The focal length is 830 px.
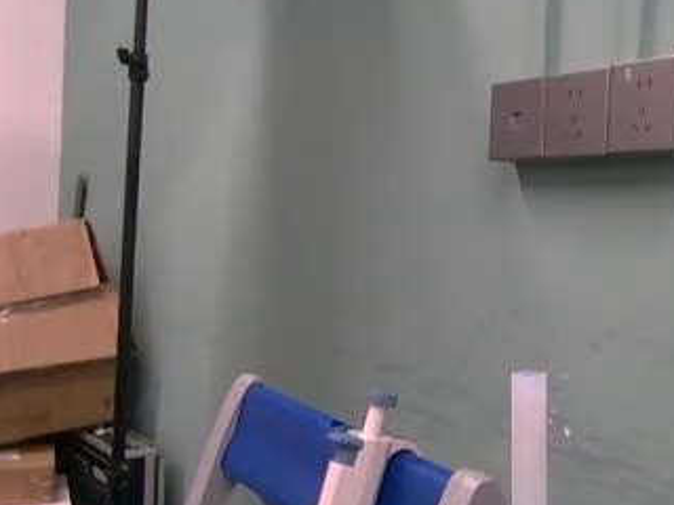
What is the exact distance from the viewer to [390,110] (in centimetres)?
114.6

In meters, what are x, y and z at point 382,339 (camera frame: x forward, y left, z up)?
(1.147, -0.064, -0.121)

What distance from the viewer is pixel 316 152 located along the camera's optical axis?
131.4cm

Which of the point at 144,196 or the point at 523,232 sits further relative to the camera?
the point at 144,196

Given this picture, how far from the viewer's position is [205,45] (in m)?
1.702

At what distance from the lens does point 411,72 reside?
3.641 feet

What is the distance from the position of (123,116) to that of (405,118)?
1.255 meters

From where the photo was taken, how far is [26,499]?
69.46 inches

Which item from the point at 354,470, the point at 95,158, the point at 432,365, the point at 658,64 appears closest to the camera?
the point at 354,470

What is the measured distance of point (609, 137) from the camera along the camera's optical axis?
2.523ft

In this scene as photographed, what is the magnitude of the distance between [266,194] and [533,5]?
66.5cm

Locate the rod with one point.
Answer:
(529, 480)

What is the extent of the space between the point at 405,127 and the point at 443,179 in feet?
0.370

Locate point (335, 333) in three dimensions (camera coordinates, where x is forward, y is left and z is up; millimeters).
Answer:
(1247, -1, -121)

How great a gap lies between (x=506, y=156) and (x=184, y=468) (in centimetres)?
111.6

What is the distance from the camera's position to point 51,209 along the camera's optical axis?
8.792ft

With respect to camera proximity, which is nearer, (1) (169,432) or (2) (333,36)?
(2) (333,36)

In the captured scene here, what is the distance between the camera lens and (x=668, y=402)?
2.425 feet
